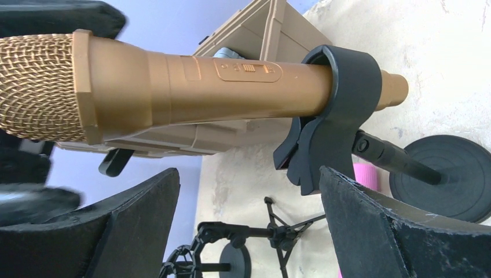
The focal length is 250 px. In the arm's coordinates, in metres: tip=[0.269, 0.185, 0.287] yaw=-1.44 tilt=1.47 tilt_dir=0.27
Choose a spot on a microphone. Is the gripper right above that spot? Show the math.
Microphone: pixel (92, 90)
Going straight down, the gripper lands at: (442, 242)
Offset right in the picture ≈ 0.002 m
Offset up in the picture ≈ 0.025 m
Picture right, in the arm's axes = (cos(yaw), sin(yaw)) = (cos(-1.44), sin(-1.44)) = (0.130, -0.991)
Picture up, in the arm's axes = (-sin(yaw), cos(yaw)) = (0.991, 0.130)
Move = offset right * picture right + offset up * picture up = 0.002 * (0.130, -0.991) + 0.025 * (0.991, 0.130) = (0.025, 0.001) m
New position = tip + move = (0.269, 0.185) + (0.025, 0.001) = (0.294, 0.186) m
Distance to move = sqrt(0.025^2 + 0.001^2) = 0.025 m
Lined up (within 0.02 m)? 0.025 >= 0.02, so no
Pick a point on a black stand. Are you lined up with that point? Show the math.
Black stand: pixel (284, 234)
Going straight down, the gripper lands at: (442, 242)
Offset right in the picture ≈ -0.194 m
Offset up in the picture ≈ 0.039 m
Picture right, in the arm's axes = (cos(yaw), sin(yaw)) = (cos(-1.44), sin(-1.44)) = (0.130, -0.991)
Picture up, in the arm's axes = (-sin(yaw), cos(yaw)) = (0.991, 0.130)
Move = offset right * picture right + offset up * picture up = -0.194 * (0.130, -0.991) + 0.039 * (0.991, 0.130) = (0.013, 0.197) m
New position = tip + move = (0.269, 0.185) + (0.013, 0.197) = (0.282, 0.382) m
Distance to move = sqrt(0.013^2 + 0.197^2) = 0.197 m
Lined up (within 0.02 m)? 0.197 >= 0.02, so no
